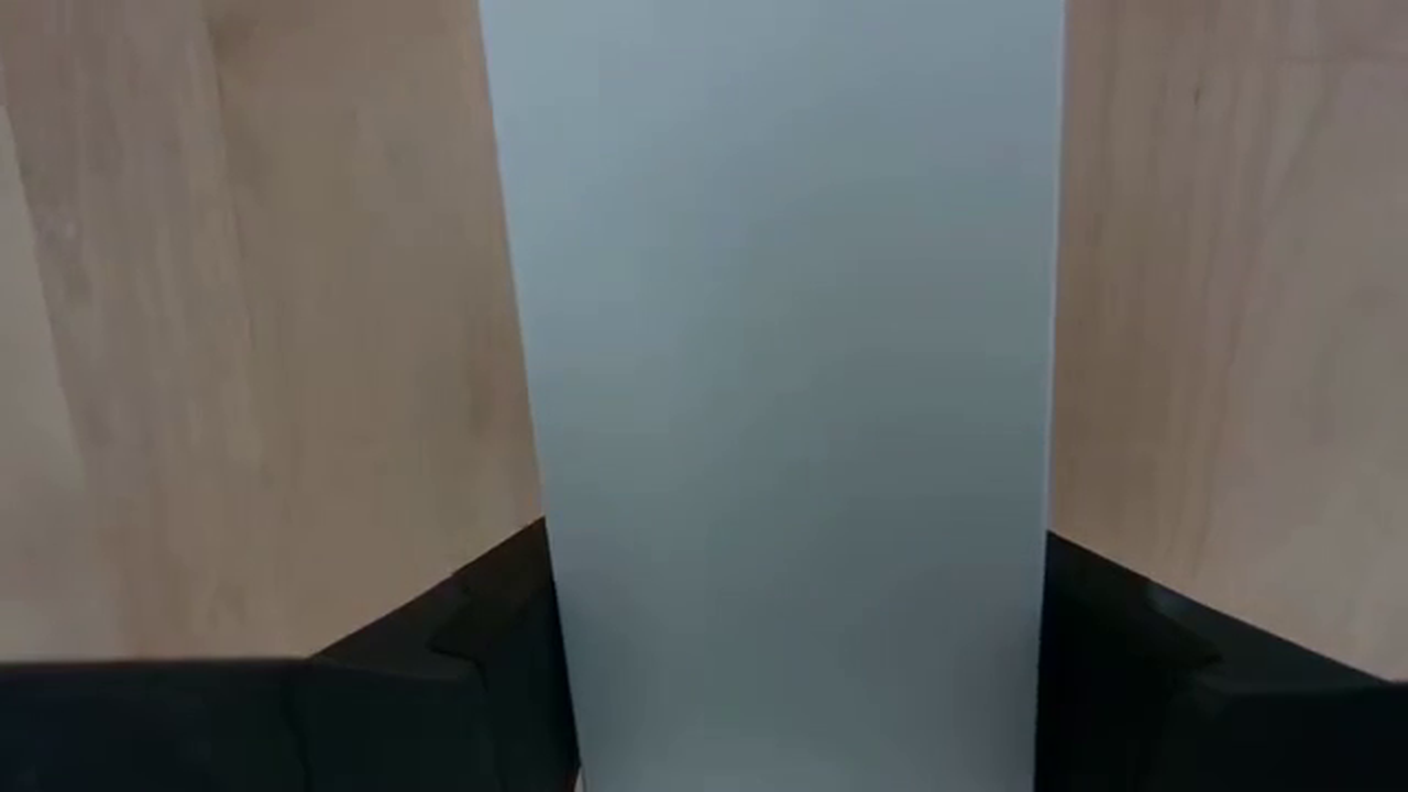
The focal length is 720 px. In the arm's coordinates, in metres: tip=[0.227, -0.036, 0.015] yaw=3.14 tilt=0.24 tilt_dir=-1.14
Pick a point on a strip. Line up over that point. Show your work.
Strip: pixel (768, 377)
Where the gripper would land: (779, 521)
Error right in the image ≈ -0.001 m
Error up in the image ≈ 0.027 m
Image right, in the arm's axes = (cos(yaw), sin(yaw)) = (cos(3.14), sin(3.14)) = (-1.000, 0.002)
Image up, in the arm's axes = (-sin(yaw), cos(yaw)) = (-0.002, -1.000)
Move = error right * image right + error up * image up = -0.001 * (-1.000, 0.002) + 0.027 * (-0.002, -1.000) = (0.001, -0.027) m
Target = tip + move = (0.227, -0.036) + (0.001, -0.027) = (0.228, -0.063) m
Distance to move = sqrt(0.001^2 + (-0.027)^2) = 0.027 m
Lined up before the move (within 0.02 m)? 0.027 >= 0.02, so no
